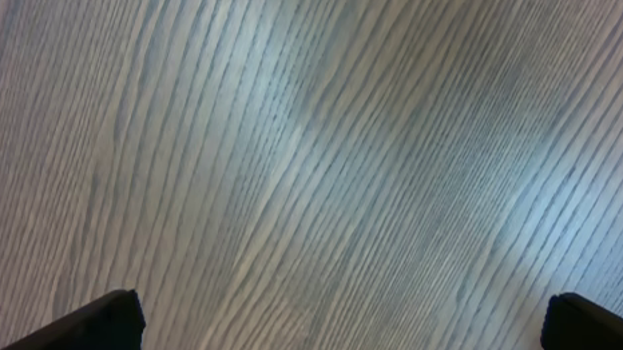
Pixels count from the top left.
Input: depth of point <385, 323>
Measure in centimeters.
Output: 34.6 cm
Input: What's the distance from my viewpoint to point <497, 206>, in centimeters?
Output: 31.2 cm
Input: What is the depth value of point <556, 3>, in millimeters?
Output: 270 mm
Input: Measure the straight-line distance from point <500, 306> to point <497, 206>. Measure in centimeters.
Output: 8.4 cm
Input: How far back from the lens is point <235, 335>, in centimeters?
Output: 35.9 cm
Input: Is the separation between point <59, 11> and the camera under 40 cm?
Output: yes
